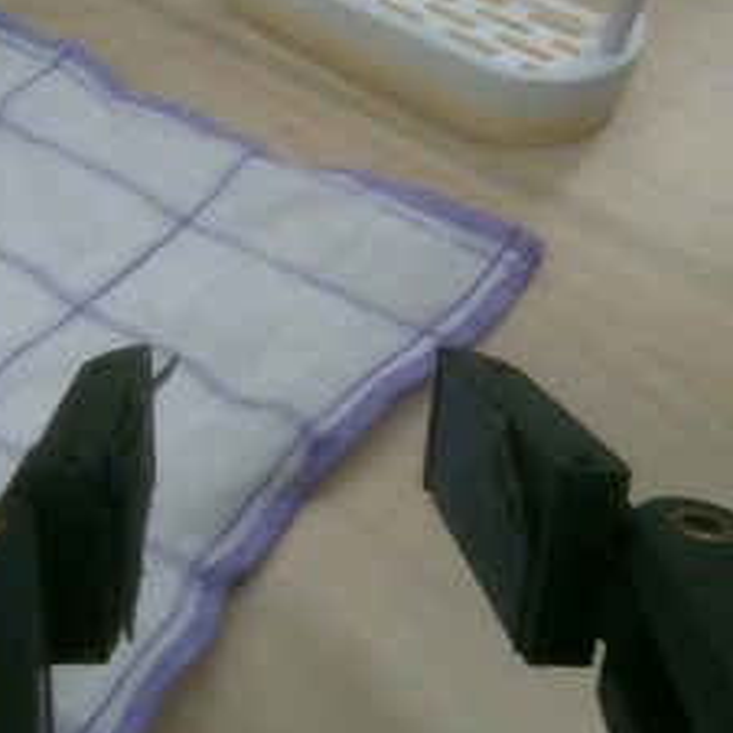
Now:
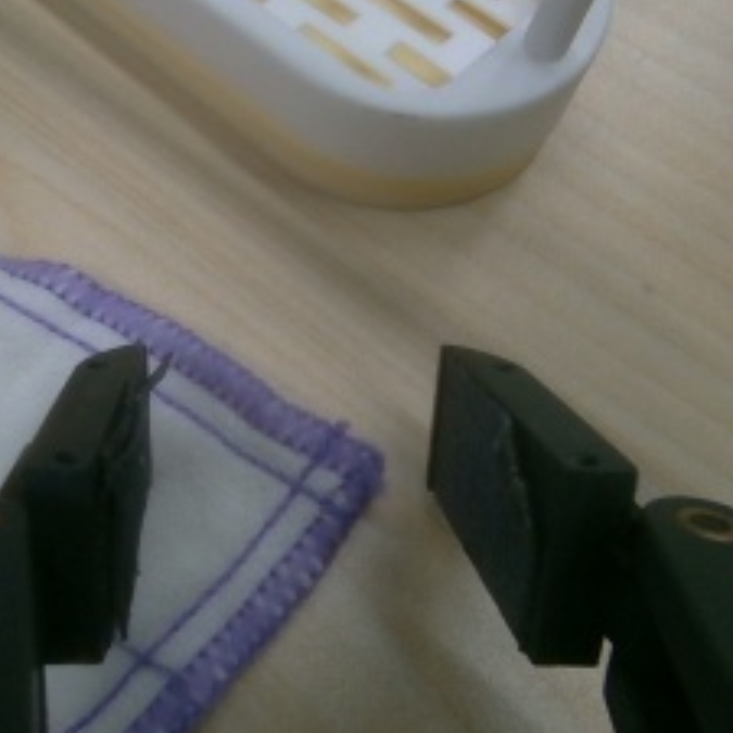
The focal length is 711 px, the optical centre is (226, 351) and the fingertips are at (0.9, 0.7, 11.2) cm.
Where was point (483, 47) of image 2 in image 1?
[573, 58]
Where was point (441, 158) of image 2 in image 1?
[558, 106]
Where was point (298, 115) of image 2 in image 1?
[462, 85]
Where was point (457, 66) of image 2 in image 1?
[559, 66]
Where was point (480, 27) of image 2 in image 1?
[570, 53]
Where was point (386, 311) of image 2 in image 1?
[532, 192]
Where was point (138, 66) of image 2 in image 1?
[367, 85]
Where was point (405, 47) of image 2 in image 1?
[528, 64]
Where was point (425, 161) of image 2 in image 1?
[548, 109]
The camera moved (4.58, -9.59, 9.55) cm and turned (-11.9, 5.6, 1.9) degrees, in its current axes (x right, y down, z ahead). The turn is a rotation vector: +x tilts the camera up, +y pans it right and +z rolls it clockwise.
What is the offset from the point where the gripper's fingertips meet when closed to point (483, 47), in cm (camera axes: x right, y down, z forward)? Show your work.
In image 1: (573, 58)
Lens distortion: small
Corrected for the turn = (573, 58) rotated by (11.9, -5.6, -1.9) degrees = (512, -127)
Disparity in y = -127 - 47 = -174 px
Pixels from centre = -127 - 351 = -478 px
Depth = (focal length · move down - pixels from centre · move ahead) / disparity = (711 · (-9.59) - (-478) · 9.55) / (-174) = (-6818.49 - (-4564.9)) / (-174) = -2253.59 / (-174) = 13.0 cm
Right of the camera = (x - centre x) · depth / focal length = (483 - 226) · 13.0 / 711 = 4.7 cm
Down from the camera = (y - centre y) · depth / focal length = (47 - 351) · 13.0 / 711 = -5.6 cm
From the fingertips = (right, down, depth) - fingertips = (4.7, -5.6, 13.0) - (0.9, 0.7, 11.2) = (3.8, -6.3, 1.8) cm
Between the fingers? no
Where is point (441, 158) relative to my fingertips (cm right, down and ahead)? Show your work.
In image 1: (558, 106)
Lens distortion: small
Corrected for the turn = (558, 106) rotated by (11.9, -5.6, -1.9) degrees = (494, -71)
Disparity in y = -71 - 158 = -229 px
Pixels from centre = -71 - 351 = -422 px
Depth = (focal length · move down - pixels from centre · move ahead) / disparity = (711 · (-9.59) - (-422) · 9.55) / (-229) = (-6818.49 - (-4030.1)) / (-229) = -2788.39 / (-229) = 12.2 cm
Right of the camera = (x - centre x) · depth / focal length = (441 - 226) · 12.2 / 711 = 3.7 cm
Down from the camera = (y - centre y) · depth / focal length = (158 - 351) · 12.2 / 711 = -3.3 cm
From the fingertips = (right, down, depth) - fingertips = (3.7, -3.3, 12.2) - (0.9, 0.7, 11.2) = (2.8, -4.0, 1.0) cm
Between the fingers? no
